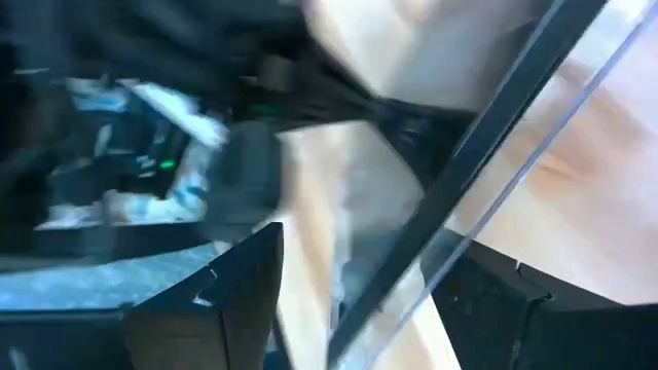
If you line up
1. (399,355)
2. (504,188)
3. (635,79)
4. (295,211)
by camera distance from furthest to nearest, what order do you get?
(295,211) → (399,355) → (504,188) → (635,79)

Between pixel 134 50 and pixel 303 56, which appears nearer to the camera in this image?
pixel 134 50

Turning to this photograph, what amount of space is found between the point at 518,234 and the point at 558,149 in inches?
1.59

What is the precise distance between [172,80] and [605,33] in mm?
176

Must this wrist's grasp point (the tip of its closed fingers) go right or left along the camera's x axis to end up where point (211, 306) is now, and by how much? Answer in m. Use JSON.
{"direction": "left", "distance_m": 0.030}

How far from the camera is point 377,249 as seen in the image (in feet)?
0.696

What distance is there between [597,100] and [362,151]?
13.0cm

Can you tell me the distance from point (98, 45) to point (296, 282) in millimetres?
216

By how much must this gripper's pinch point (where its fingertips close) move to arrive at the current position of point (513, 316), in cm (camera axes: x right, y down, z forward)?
(2.5, 0.6, -4.6)

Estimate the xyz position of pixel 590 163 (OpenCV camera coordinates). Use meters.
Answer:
(0.104, -0.008, 0.131)

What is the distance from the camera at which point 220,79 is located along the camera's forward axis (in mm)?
150

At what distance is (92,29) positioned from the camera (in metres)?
0.121

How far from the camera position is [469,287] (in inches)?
3.06

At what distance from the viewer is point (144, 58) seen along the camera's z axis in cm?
13.3

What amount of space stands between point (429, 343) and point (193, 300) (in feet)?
0.526

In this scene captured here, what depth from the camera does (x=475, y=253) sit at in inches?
3.17

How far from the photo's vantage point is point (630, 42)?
12.3 centimetres

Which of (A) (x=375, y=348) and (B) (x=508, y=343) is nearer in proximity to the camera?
(B) (x=508, y=343)

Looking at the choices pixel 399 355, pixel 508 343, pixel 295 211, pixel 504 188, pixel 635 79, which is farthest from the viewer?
pixel 295 211

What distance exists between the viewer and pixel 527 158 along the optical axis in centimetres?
14.9

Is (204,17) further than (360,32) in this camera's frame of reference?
No

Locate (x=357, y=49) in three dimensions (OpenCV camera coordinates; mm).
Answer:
(21, -97, 239)

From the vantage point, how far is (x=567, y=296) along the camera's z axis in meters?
0.061

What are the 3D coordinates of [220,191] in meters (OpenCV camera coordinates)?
(-0.044, 0.003, 0.139)

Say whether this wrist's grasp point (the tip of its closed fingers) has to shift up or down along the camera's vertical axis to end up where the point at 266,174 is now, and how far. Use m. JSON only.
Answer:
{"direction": "up", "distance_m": 0.023}

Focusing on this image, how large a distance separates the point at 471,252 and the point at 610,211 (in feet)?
0.277

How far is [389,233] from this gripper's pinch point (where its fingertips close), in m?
0.101
